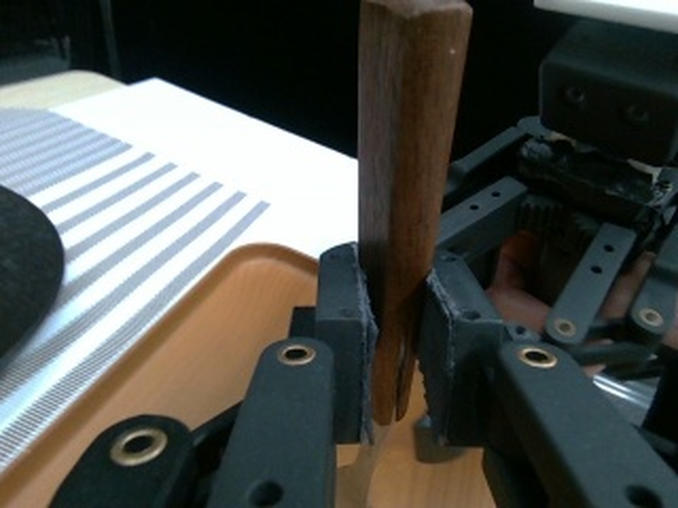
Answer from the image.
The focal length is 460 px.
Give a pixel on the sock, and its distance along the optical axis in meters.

I'd need a view that shows the sock, and this one doesn't.

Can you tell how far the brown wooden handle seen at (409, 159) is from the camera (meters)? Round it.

The depth is 0.08 m.

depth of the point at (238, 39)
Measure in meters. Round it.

Close to 1.06 m.

